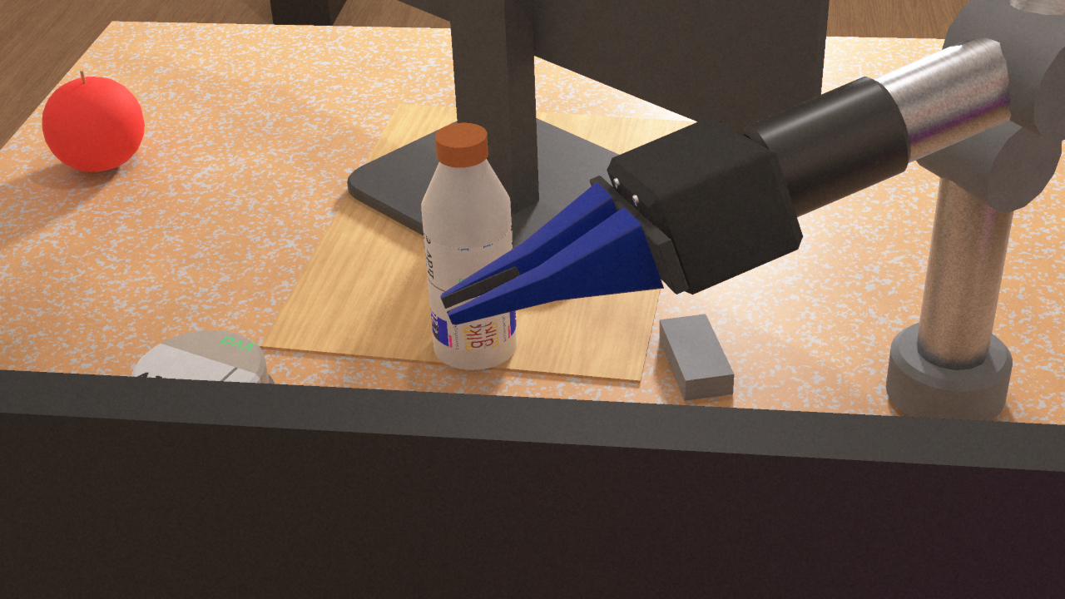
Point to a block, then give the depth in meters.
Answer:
[695,357], 0.888 meters

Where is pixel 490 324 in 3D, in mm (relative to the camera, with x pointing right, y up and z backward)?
(-25, -15, -891)

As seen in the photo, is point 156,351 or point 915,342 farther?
point 915,342

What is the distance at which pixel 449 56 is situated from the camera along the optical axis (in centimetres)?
128.3

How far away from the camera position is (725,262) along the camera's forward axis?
614mm

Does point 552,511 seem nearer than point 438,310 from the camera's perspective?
Yes

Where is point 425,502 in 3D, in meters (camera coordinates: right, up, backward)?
(-0.031, -0.059, -0.430)

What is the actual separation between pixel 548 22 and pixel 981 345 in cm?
34.7

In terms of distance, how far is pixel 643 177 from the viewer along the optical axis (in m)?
0.630

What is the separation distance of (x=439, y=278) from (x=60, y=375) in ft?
1.449

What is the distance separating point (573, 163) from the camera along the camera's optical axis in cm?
109.6

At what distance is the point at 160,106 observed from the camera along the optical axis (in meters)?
1.222

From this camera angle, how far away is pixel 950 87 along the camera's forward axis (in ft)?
2.085

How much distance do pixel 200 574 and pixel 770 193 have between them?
0.928ft

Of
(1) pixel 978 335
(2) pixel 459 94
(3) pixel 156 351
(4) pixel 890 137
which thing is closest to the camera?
(4) pixel 890 137

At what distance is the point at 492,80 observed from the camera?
0.992 meters

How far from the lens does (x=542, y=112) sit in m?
1.186

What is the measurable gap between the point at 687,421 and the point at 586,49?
569 millimetres
